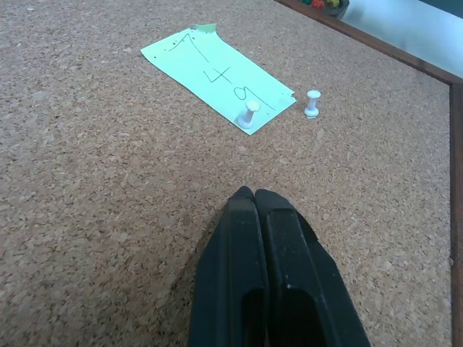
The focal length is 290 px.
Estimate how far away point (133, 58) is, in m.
0.147
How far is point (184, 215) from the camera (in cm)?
9.9
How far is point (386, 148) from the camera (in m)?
0.150
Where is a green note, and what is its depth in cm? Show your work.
Position in the image: (218, 76)
Endpoints: (171, 35), (278, 114)
Size in pixels = sqrt((278 - 171)^2 + (114 - 35)^2) = 133 px
Physical size ≈ 7.4 cm
Distance from the camera = focal length * physical size / size in pixels = 290 * 7.4 / 133 = 16.1 cm
